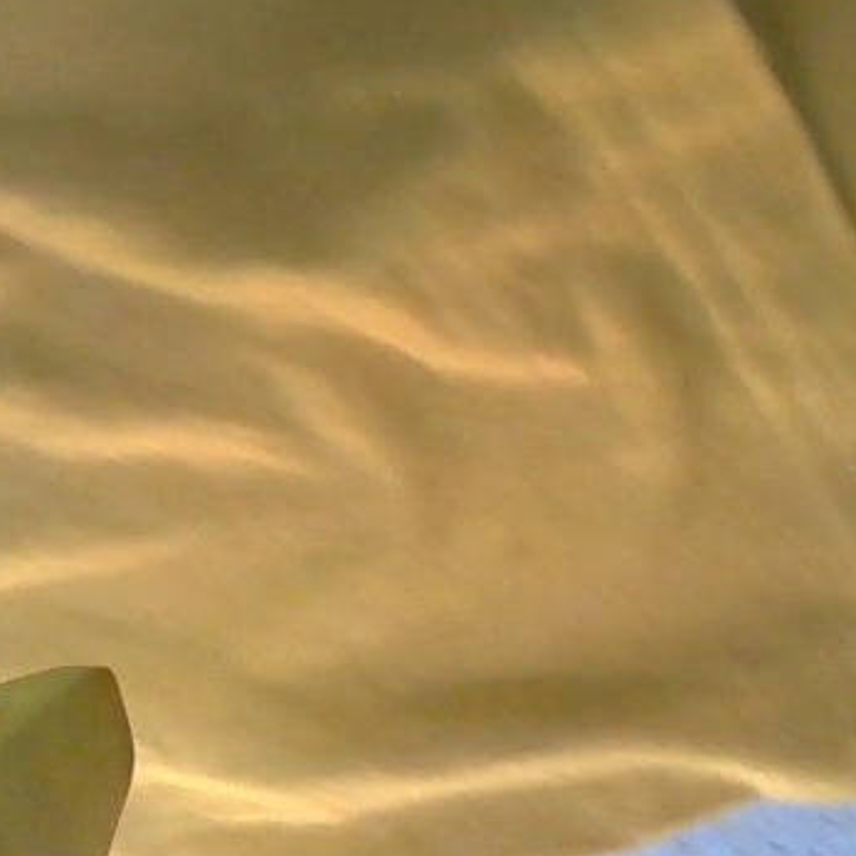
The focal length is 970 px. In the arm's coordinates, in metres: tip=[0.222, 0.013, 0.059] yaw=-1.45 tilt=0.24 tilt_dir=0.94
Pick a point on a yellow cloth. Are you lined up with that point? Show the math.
Yellow cloth: pixel (356, 272)
Spot straight below the gripper: (598, 504)
Error right in the picture ≈ -0.034 m
Error up in the picture ≈ 0.033 m
Picture right, in the arm's axes = (cos(yaw), sin(yaw)) = (cos(-1.45), sin(-1.45)) = (0.121, -0.993)
Picture up, in the arm's axes = (-sin(yaw), cos(yaw)) = (0.993, 0.121)
Move = error right · picture right + error up · picture up = -0.034 · (0.121, -0.993) + 0.033 · (0.993, 0.121) = (0.029, 0.038) m
New position = tip + move = (0.222, 0.013) + (0.029, 0.038) = (0.251, 0.051) m
Distance to move = √(0.029² + 0.038²) = 0.048 m
Lined up (within 0.02 m)? 0.048 ≥ 0.02, so no
